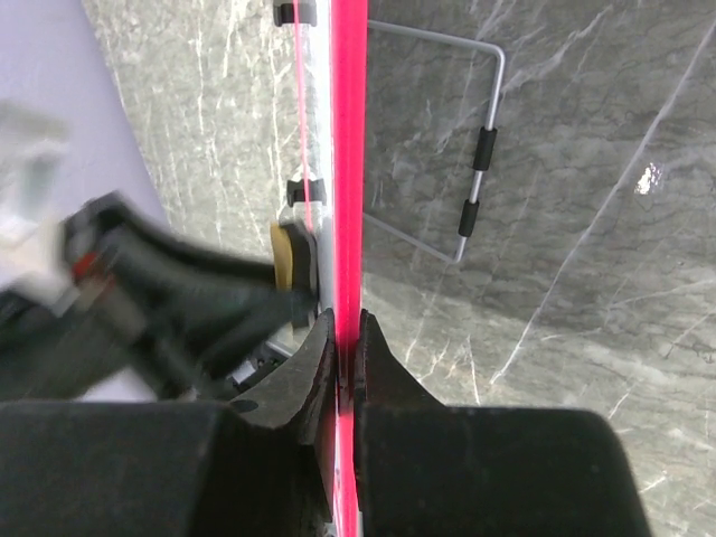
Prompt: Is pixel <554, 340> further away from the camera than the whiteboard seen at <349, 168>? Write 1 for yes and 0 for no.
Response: 1

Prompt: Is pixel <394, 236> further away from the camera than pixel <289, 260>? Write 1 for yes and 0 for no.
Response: 1

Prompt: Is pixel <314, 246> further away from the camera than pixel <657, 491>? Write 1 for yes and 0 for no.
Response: 0

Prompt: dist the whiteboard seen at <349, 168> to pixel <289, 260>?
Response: about 0.17 metres

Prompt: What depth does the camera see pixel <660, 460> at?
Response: about 0.30 metres

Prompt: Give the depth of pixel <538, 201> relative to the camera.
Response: about 0.27 metres

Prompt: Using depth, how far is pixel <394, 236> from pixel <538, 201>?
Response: about 0.13 metres

